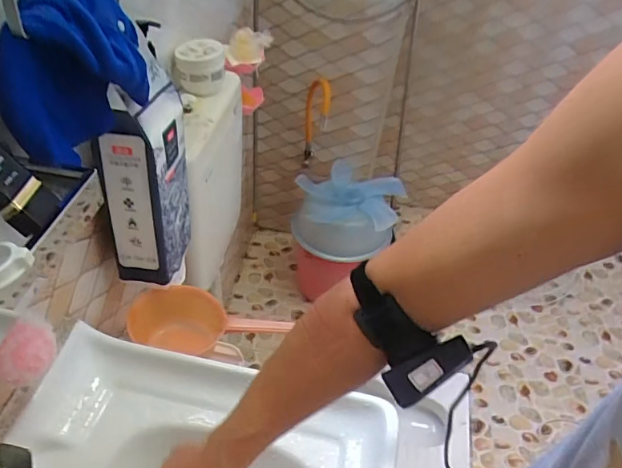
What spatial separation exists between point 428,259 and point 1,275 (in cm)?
30.8

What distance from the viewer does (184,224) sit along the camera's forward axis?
31.01 inches

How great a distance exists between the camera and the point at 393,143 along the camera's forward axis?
2029 millimetres

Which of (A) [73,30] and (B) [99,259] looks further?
(B) [99,259]

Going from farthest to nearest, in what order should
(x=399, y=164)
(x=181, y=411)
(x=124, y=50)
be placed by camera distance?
(x=399, y=164), (x=181, y=411), (x=124, y=50)

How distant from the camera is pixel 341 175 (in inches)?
64.35

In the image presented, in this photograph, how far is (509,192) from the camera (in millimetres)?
297

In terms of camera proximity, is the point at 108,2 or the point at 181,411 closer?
the point at 108,2

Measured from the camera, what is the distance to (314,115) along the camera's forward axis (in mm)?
1657

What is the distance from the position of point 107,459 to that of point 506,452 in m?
1.220

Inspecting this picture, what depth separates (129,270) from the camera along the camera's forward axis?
0.719 metres

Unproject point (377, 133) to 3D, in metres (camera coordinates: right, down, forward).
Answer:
(0.218, -0.336, 1.750)

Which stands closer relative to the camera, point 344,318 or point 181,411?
point 344,318

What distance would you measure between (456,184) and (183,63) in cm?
140.8

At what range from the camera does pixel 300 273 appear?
188.3 centimetres

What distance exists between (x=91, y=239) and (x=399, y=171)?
1.529 m

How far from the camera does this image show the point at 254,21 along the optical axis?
1.592 meters

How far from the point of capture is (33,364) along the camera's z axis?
45.1 cm

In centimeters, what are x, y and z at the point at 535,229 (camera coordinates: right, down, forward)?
(12.1, 0.0, 28.6)

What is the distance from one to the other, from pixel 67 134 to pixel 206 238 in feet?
1.734

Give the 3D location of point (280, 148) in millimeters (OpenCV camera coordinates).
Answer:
(-124, -307, 1807)

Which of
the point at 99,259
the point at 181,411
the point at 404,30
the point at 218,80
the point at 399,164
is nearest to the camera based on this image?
the point at 181,411

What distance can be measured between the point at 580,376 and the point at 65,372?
5.268ft
